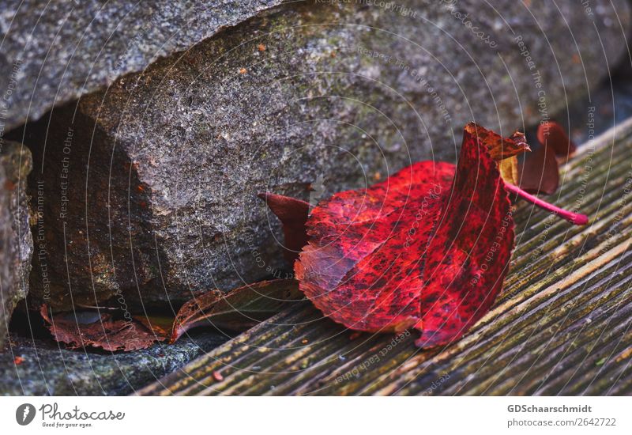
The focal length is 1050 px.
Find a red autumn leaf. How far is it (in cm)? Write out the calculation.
Pixel: (418, 244)
Opposite edges: (316, 304), (527, 147)
Apparent span = √((527 - 316)² + (304 - 147)²) = 263 px
True span ≈ 6.7 cm
Depth = focal length × true span / apparent span = 1050 × 6.7 / 263 = 26.7 cm
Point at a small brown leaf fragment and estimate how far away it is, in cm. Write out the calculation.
Pixel: (235, 306)
Opposite edges: (174, 323), (297, 290)
Apparent span = √((297 - 174)² + (323 - 290)²) = 127 px
True span ≈ 3.4 cm
Depth = focal length × true span / apparent span = 1050 × 3.4 / 127 = 28.1 cm
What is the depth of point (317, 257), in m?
0.27
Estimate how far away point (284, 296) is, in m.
0.28
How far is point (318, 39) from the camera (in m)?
0.30
